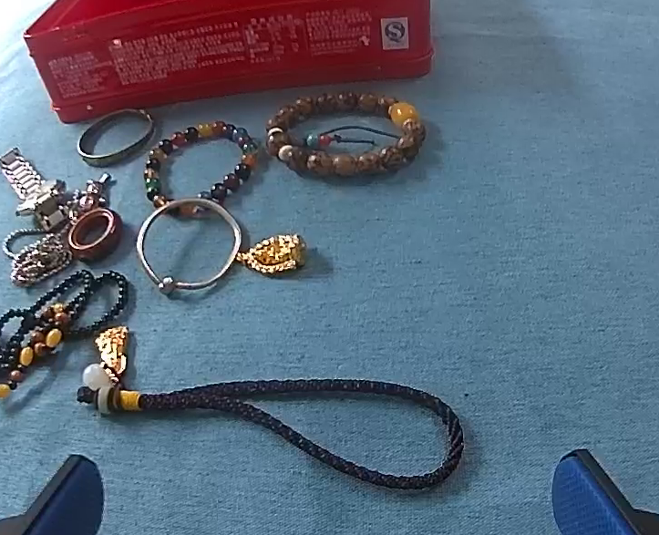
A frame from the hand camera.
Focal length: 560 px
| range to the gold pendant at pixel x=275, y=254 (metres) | 0.231 |
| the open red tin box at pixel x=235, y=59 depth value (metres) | 0.303 |
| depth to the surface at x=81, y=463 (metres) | 0.097 |
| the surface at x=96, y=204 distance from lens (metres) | 0.269 |
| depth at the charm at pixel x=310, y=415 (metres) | 0.186 |
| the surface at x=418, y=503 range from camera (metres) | 0.162 |
